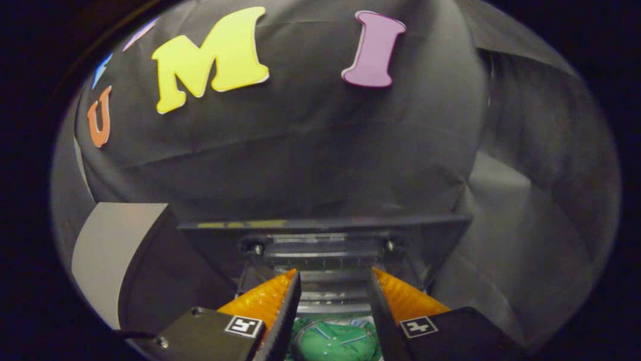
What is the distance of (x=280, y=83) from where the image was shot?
417 mm

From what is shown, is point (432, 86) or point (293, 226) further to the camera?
point (432, 86)

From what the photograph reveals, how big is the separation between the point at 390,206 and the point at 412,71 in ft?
1.892

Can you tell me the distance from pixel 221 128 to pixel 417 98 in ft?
1.842

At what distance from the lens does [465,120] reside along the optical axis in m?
0.391

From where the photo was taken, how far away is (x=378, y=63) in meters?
0.397

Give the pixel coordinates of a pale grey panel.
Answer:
(112, 249)

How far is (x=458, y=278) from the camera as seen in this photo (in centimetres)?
44.1

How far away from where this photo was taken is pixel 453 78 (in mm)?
348

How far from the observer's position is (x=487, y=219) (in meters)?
0.380

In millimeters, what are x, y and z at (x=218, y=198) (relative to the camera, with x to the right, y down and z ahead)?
(-380, 68, 640)

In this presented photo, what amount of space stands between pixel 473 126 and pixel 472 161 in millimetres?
120

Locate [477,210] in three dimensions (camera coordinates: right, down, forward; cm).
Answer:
(45.5, 8.9, 41.6)

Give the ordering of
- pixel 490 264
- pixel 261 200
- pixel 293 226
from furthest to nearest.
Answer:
pixel 261 200
pixel 490 264
pixel 293 226

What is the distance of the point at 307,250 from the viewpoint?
19.2 cm

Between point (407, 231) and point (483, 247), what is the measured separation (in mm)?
460

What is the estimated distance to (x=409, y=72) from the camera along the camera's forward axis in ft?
1.342
